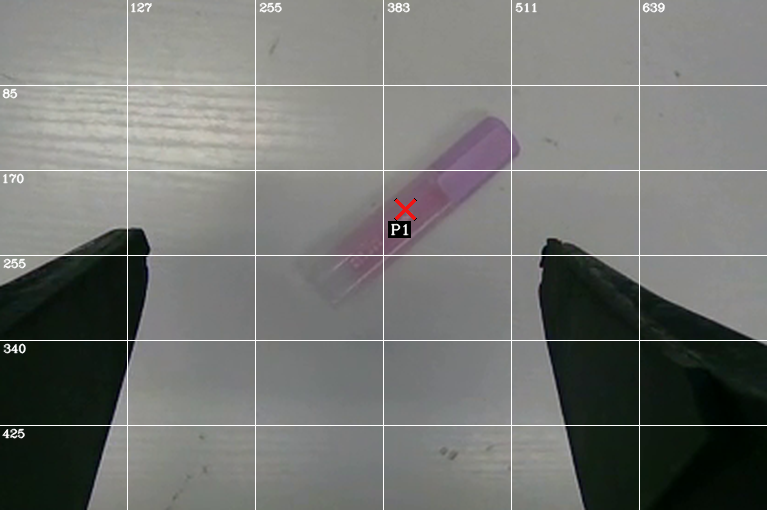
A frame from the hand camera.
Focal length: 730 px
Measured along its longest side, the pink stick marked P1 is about 11.6 cm.
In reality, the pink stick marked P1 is 2.3 cm wide.
